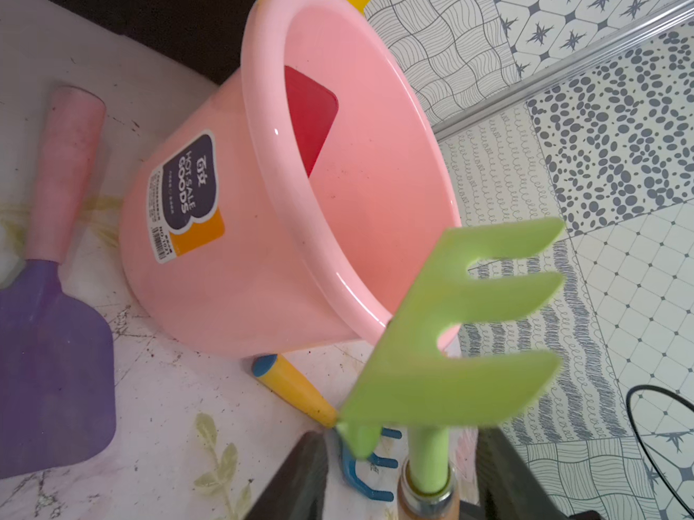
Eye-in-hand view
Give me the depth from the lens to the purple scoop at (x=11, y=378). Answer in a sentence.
Its depth is about 0.208 m.
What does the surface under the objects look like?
It is a whitish, scuffed surface with a faint leafy pattern.
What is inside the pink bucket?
A flat red object
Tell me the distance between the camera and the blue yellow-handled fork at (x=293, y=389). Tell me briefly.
0.327 m or so.
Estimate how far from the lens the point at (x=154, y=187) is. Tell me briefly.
0.222 m.
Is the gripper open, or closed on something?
Closed on the green rake-like tool
